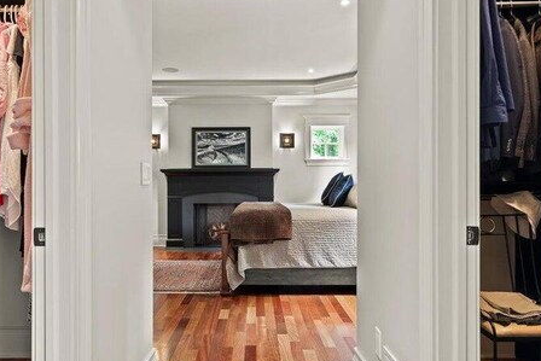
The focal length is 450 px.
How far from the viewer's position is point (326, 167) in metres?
7.69

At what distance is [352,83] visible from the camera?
6641 mm

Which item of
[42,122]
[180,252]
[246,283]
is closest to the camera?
[42,122]

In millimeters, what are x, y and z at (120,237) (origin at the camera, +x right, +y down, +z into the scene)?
(-598, 226, 1760)

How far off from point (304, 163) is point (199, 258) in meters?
2.54

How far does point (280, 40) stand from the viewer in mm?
5069

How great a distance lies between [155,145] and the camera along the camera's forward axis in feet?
24.7

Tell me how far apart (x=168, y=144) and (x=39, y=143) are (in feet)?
20.8

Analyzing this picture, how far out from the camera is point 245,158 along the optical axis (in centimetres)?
753

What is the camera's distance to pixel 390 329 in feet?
5.94

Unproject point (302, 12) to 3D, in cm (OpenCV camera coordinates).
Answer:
(29, -156, 426)

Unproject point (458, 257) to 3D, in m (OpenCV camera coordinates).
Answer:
(0.56, 0.23, 1.37)

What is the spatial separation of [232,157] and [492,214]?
5.32m

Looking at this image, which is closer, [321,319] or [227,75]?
[321,319]

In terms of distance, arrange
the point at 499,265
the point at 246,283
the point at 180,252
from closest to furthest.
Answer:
the point at 499,265 → the point at 246,283 → the point at 180,252

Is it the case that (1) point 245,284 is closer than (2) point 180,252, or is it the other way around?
(1) point 245,284

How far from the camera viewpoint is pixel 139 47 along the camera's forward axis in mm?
2092

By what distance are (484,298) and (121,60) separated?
195 cm

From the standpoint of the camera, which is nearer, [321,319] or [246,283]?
[321,319]

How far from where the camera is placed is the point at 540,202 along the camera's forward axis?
7.77 feet

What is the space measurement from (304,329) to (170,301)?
1353 mm

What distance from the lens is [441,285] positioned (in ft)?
4.52

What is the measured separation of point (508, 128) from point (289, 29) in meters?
3.00
